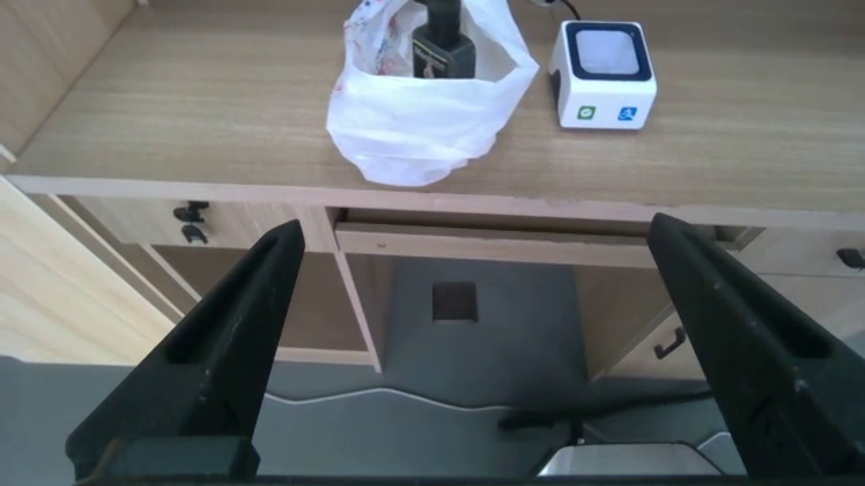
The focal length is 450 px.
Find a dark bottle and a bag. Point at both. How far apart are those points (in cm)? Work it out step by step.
Dark bottle: pixel (442, 47), depth ≈ 41.6 cm
Bag: pixel (412, 126), depth ≈ 38.5 cm
Gap across the image ≈ 8.7 cm
Depth gap = 41.6 - 38.5 = 3.1 cm
Distance = sqrt(gap across the image^2 + depth gap^2) = sqrt(8.7^2 + 3.1^2) = 9.2 cm
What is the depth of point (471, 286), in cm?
118.5
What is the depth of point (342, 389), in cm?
104.8
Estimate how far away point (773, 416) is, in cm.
8.0
